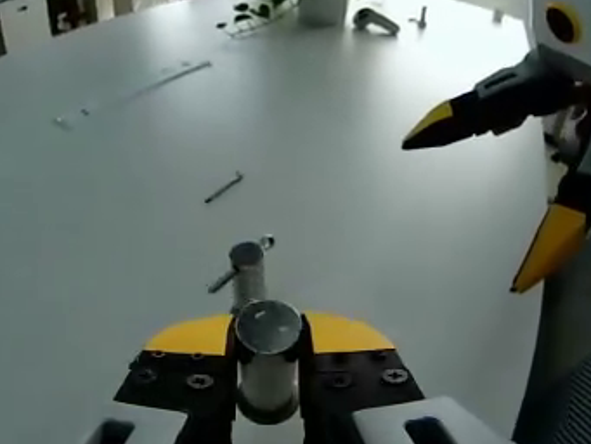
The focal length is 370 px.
* **camera-to-upright metal pin @ (269,361) distance:** 10.0 centimeters
* **lens-to-point (375,278) distance:** 28.0 centimeters
* **depth to point (122,33):** 76.7 centimeters
* **depth at point (73,19):** 292.9 centimeters
* **point (349,103) depth from viewpoint:** 50.3 centimeters
* **distance between point (73,19) and the upright metal pin @ (269,361):** 422.1 centimeters
